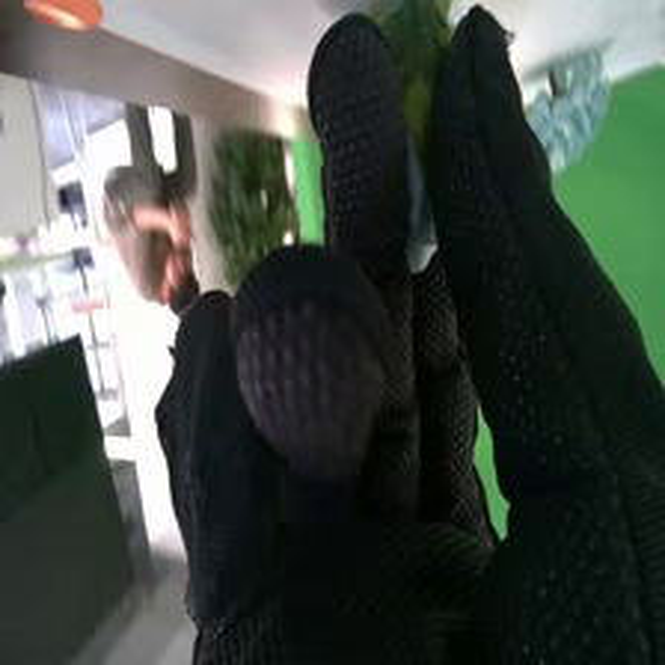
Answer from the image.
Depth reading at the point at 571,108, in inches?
approximately 7.3 inches
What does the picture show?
A blurry, sideways indoor view shows black textured fingers around a yellow-green and pale item, with a bright green area, a light blue ruffled object, and a person and greenery in the background.
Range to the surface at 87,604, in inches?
approximately 26.0 inches
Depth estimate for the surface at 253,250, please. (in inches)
approximately 110.1 inches
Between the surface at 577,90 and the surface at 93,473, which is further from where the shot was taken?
the surface at 93,473
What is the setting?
A bright indoor space
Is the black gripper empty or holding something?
Holding something
